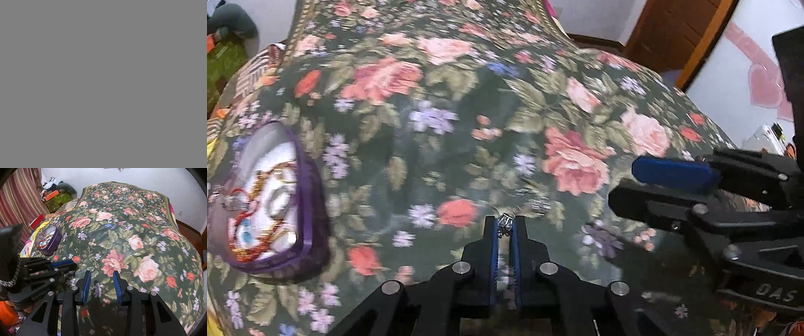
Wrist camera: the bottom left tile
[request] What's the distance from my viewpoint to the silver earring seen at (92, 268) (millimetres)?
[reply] about 165 millimeters
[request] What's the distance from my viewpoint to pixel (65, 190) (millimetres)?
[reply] about 1093 millimeters
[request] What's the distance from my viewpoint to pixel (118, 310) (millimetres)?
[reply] about 88 millimeters
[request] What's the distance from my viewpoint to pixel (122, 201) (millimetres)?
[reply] about 399 millimeters
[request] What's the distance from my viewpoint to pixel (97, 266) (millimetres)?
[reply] about 166 millimeters
